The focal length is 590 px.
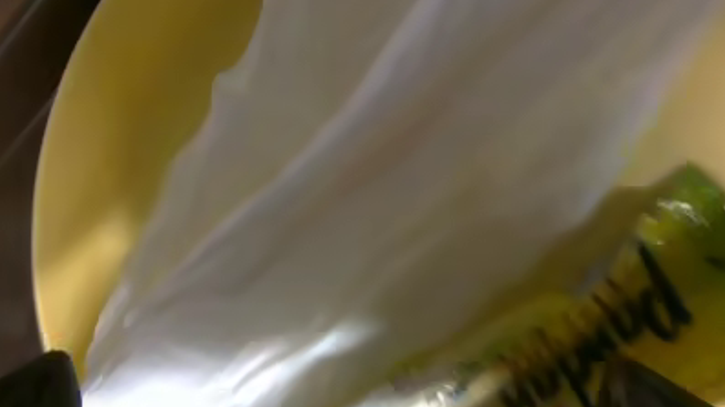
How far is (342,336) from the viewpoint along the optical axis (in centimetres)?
12.1

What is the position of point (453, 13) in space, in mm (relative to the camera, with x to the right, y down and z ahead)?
(17, -36, 113)

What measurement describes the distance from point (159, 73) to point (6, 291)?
0.277ft

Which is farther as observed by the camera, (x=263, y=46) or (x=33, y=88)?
(x=33, y=88)

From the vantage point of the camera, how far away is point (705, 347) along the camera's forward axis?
4.18 inches

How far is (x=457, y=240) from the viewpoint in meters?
0.120

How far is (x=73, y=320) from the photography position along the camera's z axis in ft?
0.449

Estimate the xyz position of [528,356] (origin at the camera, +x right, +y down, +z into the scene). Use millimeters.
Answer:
(31, 29, 113)

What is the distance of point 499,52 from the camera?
116mm

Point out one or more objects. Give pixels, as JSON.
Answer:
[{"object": "napkin", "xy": [446, 139]}]

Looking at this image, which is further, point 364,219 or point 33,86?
point 33,86

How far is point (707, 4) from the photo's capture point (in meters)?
0.108

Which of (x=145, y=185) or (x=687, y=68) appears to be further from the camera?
(x=145, y=185)

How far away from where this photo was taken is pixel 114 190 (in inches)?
5.42

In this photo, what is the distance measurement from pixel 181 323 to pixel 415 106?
0.064 meters

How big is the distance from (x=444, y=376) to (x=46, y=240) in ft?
0.307

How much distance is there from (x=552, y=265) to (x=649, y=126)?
33 millimetres

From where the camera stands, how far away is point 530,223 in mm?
120
